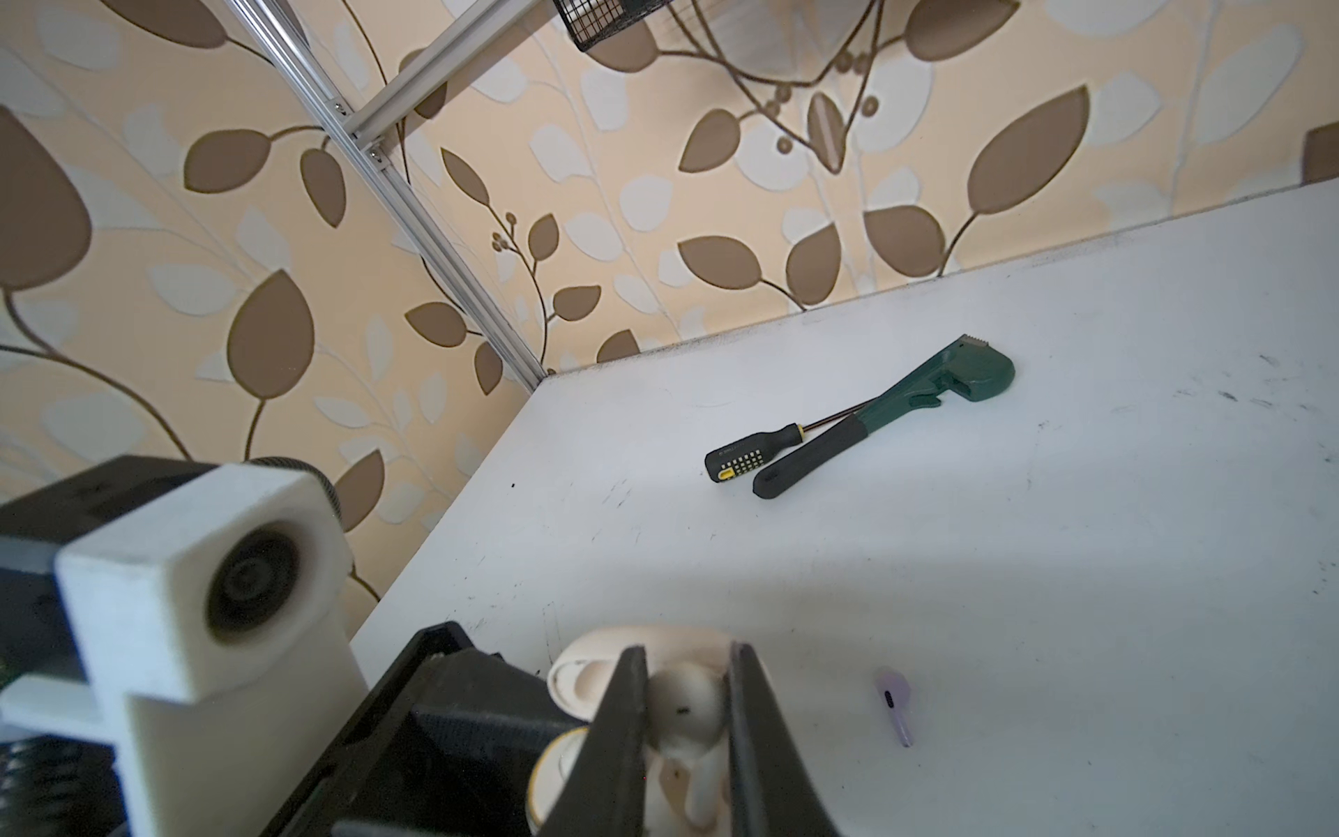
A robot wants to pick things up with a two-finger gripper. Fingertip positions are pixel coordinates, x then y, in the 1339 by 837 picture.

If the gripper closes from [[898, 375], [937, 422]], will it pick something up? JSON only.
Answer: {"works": true}

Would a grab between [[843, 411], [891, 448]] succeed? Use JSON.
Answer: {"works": true}

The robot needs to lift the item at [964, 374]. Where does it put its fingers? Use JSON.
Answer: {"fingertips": [[862, 398], [912, 436]]}

